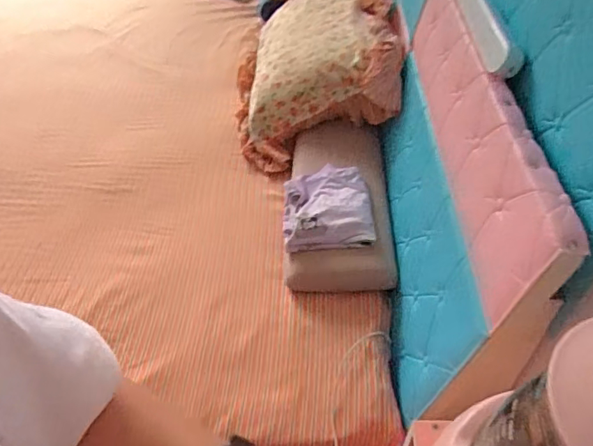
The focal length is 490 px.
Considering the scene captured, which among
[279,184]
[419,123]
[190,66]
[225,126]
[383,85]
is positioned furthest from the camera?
[190,66]

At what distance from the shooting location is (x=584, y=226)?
0.461 metres

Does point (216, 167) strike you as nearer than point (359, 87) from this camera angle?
No

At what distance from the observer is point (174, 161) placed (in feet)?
4.089

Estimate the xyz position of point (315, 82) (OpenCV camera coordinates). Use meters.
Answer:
(0.045, -0.322, 1.128)

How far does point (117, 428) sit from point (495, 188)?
1.518 feet

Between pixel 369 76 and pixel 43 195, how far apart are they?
31.27 inches

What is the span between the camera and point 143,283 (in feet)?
3.203

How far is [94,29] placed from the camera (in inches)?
70.17

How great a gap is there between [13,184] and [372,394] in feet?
3.180

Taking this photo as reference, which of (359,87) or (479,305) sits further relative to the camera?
(359,87)

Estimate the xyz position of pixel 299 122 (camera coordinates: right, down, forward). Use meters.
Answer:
(0.007, -0.235, 1.148)

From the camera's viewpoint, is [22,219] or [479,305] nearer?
[479,305]

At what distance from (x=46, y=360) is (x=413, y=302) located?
1.984 ft

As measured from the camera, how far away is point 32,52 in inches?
71.07

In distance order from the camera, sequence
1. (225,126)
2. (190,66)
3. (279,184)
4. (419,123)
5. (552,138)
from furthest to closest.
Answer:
(190,66), (225,126), (279,184), (419,123), (552,138)

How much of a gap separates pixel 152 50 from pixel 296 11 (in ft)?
1.873

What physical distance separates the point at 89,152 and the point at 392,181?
80.2 centimetres

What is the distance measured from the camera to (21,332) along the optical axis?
28.0 centimetres

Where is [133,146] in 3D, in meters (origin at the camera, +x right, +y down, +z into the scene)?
(-0.427, -0.202, 1.330)

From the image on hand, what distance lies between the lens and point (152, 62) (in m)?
1.645

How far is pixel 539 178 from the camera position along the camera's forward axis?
0.496m

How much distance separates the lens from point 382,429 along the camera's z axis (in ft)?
2.333
